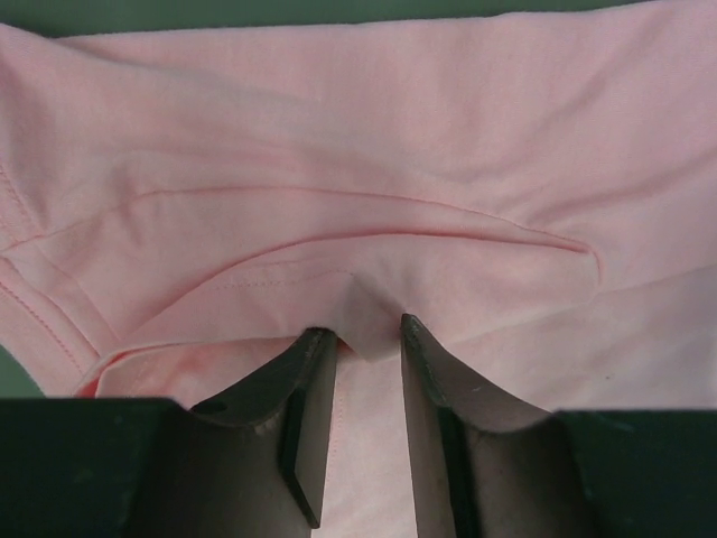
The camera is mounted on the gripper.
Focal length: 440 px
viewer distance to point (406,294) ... 15.4 cm
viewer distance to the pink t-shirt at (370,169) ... 14.8 cm
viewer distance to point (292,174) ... 14.2 cm
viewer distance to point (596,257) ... 16.8 cm
